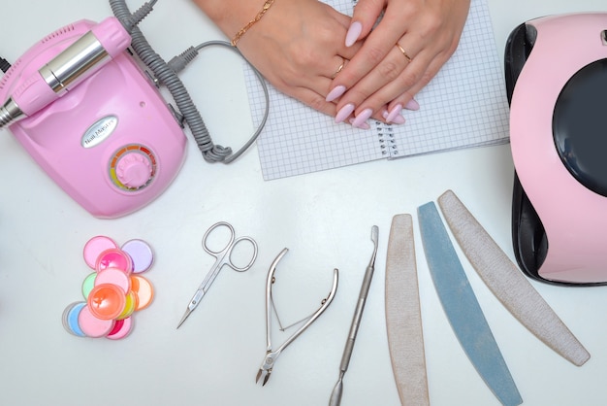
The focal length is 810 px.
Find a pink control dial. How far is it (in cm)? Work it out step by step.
Pixel: (134, 170)
Edges: (118, 160), (149, 179)
Size in the image = sqrt((149 - 118)^2 + (179 - 160)^2) = 36 px
Physical size: about 2.7 cm
Distance from the camera = focal length * physical size / size in the image = 810 * 2.7 / 36 = 60.8 cm
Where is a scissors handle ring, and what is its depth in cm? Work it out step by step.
Pixel: (252, 257)
Edges: (237, 270), (250, 237)
Size in the image = sqrt((250 - 237)^2 + (270 - 237)^2) = 35 px
Physical size: about 2.8 cm
Distance from the camera = focal length * physical size / size in the image = 810 * 2.8 / 35 = 64.8 cm
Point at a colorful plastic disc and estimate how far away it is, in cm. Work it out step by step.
Pixel: (106, 301)
Edges: (87, 303), (125, 298)
Size in the image = sqrt((125 - 87)^2 + (303 - 298)^2) = 38 px
Physical size: about 2.9 cm
Distance from the camera = focal length * physical size / size in the image = 810 * 2.9 / 38 = 61.8 cm
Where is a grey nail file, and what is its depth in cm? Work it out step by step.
Pixel: (508, 282)
Edges: (438, 198), (580, 363)
Size in the image = sqrt((580 - 438)^2 + (363 - 198)^2) = 218 px
Physical size: about 17.3 cm
Distance from the camera = focal length * physical size / size in the image = 810 * 17.3 / 218 = 64.3 cm
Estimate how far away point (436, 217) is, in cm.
65.2
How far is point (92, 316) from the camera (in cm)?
61.3
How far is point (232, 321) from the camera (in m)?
0.634
